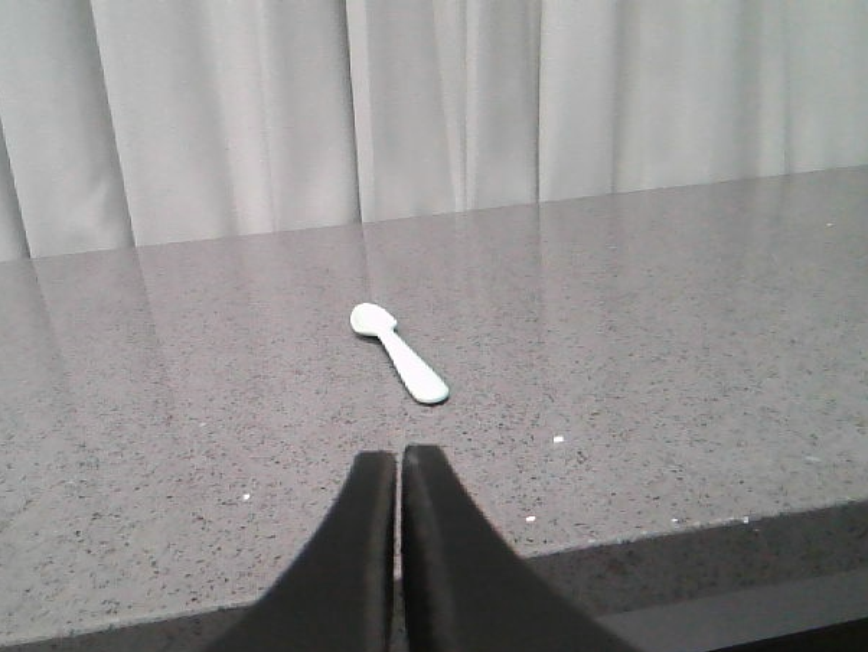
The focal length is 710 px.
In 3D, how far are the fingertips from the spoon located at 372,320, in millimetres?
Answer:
about 409 millimeters
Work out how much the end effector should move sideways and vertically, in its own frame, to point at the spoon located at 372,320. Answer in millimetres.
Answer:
8 millimeters left and 126 millimeters down
